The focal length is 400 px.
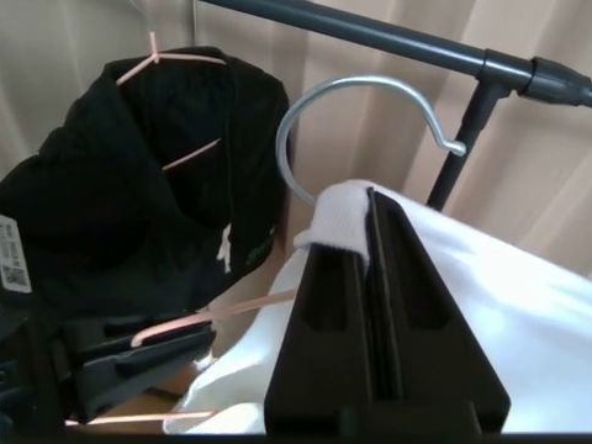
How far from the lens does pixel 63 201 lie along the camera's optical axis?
436 mm

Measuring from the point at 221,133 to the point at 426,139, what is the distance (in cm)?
32.5

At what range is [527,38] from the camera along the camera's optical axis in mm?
508

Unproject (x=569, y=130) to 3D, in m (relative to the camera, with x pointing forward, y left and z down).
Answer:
(0.545, -0.402, -0.135)

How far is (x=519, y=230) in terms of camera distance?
69.7cm

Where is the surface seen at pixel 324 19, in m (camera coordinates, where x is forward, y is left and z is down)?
(0.336, -0.025, -0.172)

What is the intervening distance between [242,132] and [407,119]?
0.864 feet

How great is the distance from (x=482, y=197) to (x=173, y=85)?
528 millimetres

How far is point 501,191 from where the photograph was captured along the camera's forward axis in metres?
0.657

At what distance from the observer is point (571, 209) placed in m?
0.629

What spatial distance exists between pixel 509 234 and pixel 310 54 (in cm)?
48.0

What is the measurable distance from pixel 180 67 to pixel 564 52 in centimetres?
49.9

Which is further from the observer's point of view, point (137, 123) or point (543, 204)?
point (543, 204)

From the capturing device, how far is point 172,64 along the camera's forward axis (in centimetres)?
47.1

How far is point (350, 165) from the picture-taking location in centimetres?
73.5

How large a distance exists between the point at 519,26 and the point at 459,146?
27.5 centimetres

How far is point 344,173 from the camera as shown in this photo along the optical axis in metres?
0.748

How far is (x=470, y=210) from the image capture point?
2.307ft

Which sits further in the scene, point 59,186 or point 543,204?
point 543,204

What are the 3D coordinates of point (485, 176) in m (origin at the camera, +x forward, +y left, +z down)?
(0.647, -0.322, -0.076)

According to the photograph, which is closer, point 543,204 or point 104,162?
point 104,162
